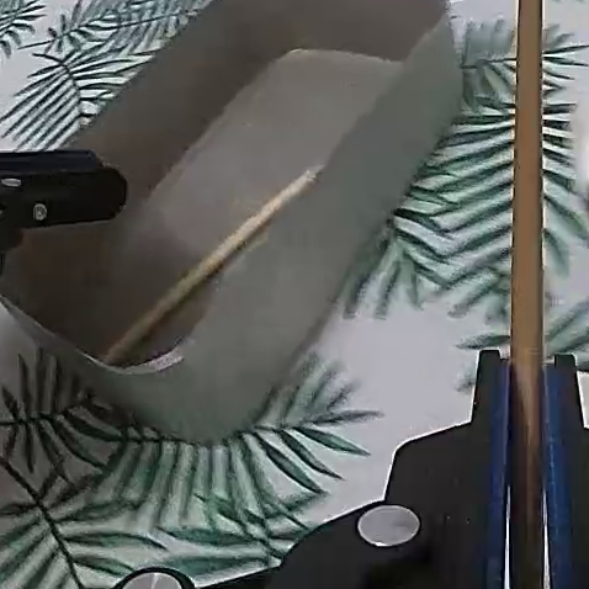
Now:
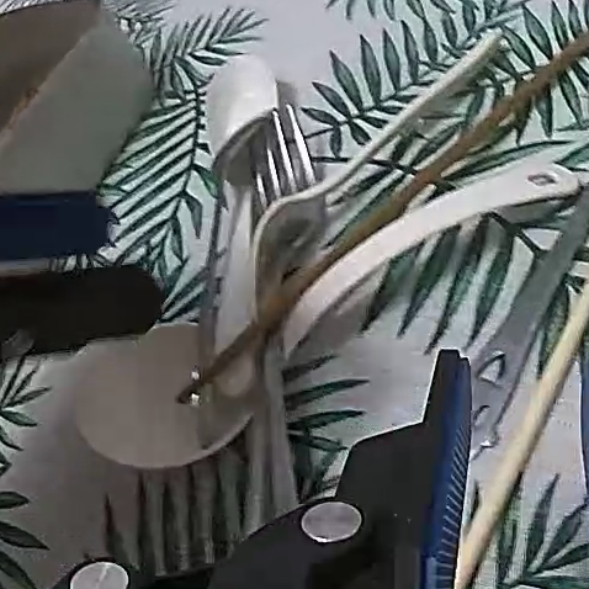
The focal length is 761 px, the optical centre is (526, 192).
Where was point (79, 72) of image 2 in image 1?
[424, 65]
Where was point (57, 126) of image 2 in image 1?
[395, 120]
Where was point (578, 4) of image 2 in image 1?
out of view
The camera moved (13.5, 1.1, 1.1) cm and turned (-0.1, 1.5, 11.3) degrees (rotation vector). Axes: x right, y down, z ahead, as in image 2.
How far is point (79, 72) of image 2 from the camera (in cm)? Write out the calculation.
Match in image 1: (424, 65)
Lens distortion: too large to triangulate
Estimated depth ≈ 28.4 cm
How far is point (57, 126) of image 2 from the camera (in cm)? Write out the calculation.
Match in image 1: (395, 120)
Lens distortion: too large to triangulate
Estimated depth ≈ 27.5 cm
